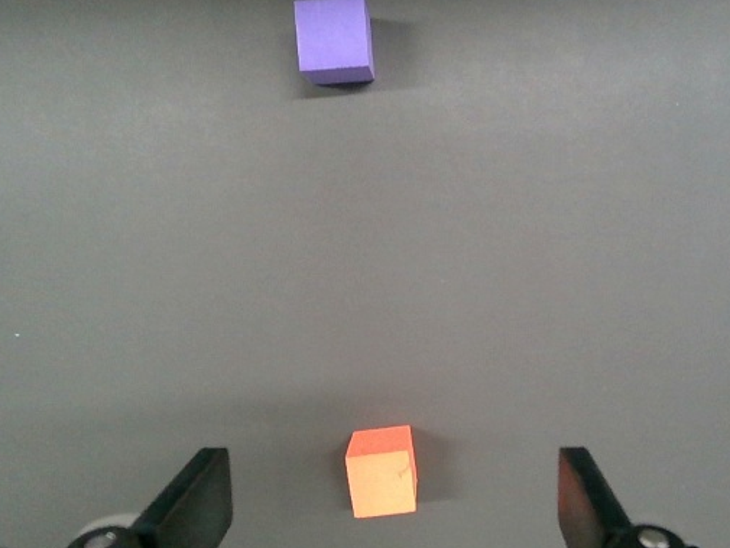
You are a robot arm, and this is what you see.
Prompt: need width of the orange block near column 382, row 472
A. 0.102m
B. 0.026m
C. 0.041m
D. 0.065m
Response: D.

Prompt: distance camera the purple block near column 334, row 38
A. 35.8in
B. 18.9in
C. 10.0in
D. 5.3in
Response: B.

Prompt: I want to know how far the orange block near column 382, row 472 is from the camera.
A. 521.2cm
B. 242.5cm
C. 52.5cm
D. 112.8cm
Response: C.

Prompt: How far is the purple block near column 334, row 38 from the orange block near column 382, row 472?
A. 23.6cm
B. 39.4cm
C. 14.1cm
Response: B.

